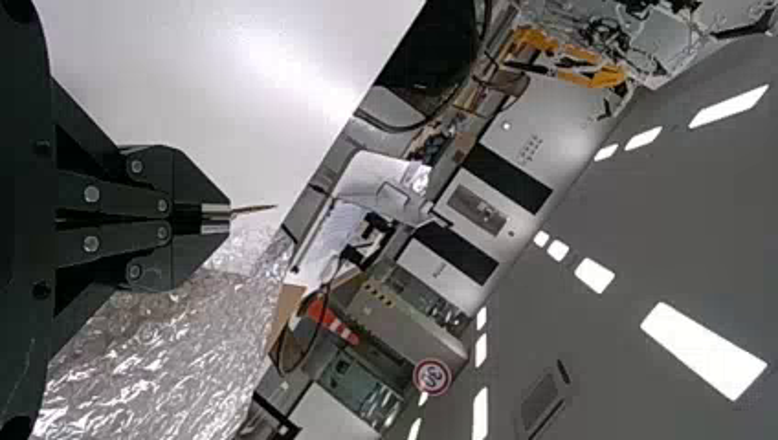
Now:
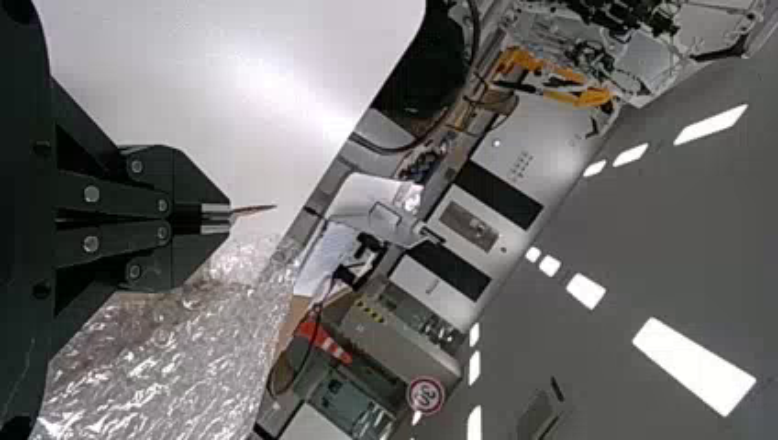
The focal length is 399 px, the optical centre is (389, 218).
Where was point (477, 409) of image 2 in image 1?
[484, 391]
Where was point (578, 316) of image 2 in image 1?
[586, 301]
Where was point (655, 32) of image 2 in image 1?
[675, 7]
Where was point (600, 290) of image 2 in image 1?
[609, 275]
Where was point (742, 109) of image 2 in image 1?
[762, 90]
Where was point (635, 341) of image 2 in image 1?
[643, 326]
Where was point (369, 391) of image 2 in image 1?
[376, 372]
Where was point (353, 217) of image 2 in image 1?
[360, 196]
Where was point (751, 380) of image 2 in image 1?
[762, 365]
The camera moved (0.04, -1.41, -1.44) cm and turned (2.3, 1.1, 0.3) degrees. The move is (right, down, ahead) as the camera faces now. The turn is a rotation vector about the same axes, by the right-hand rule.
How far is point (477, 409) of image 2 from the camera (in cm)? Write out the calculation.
Same point in image 1: (484, 391)
Lens distortion: small
Without the rotation = (484, 391) rotated by (-2.3, -1.1, -0.3) degrees = (479, 409)
Parallax in x = 479 - 477 = 2 px, too small to triangulate
Depth by eye: about 584.9 cm
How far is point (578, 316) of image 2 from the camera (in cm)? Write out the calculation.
Same point in image 1: (586, 301)
Lens distortion: small
Without the rotation = (586, 301) rotated by (-2.3, -1.1, -0.3) degrees = (579, 316)
Parallax in x = 579 - 578 = 1 px, too small to triangulate
Depth by eye: about 469.0 cm
